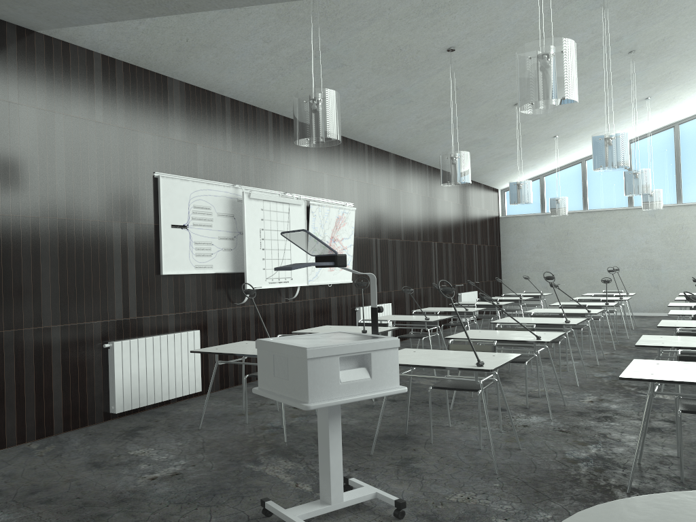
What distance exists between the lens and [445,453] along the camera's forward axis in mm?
4148

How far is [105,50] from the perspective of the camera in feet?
17.6

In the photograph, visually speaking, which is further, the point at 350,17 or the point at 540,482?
the point at 350,17

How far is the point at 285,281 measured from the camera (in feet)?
23.6

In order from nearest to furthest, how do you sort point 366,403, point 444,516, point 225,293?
point 444,516 → point 366,403 → point 225,293

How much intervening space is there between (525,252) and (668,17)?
7924 millimetres

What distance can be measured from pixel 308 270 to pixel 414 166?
418cm

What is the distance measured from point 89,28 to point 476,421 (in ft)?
15.0

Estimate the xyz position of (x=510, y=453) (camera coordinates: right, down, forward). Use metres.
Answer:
(1.11, 1.31, 4.12)

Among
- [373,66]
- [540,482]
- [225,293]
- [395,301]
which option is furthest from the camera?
[395,301]

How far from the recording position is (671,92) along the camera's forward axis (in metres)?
11.5

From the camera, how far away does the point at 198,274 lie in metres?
6.27

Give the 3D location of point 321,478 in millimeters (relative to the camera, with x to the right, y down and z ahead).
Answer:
(-137, 1134, 3147)

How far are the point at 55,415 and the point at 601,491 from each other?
13.4 ft

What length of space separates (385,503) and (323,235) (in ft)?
16.8

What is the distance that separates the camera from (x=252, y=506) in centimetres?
332

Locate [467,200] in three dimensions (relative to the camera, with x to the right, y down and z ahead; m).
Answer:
(2.69, -1.37, 13.60)

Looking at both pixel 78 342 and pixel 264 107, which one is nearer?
pixel 78 342

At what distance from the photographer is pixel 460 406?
549 centimetres

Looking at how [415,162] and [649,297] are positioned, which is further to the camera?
[649,297]

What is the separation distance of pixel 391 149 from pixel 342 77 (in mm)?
3161

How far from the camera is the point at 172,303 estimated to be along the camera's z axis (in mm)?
5953

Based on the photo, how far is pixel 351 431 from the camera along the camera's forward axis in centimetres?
477
